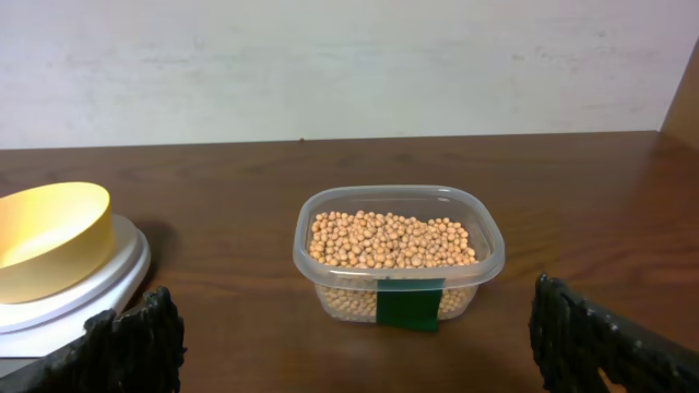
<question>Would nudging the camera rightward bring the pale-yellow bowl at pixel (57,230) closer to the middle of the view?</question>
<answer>No.</answer>
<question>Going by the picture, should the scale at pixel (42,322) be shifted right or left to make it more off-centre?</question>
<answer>Left.</answer>
